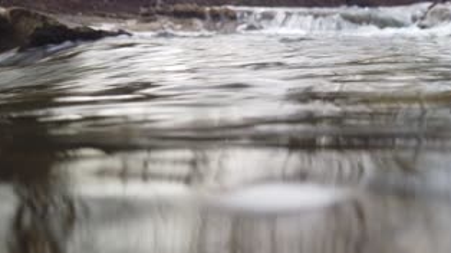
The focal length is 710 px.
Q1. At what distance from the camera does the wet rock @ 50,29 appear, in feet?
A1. 11.0

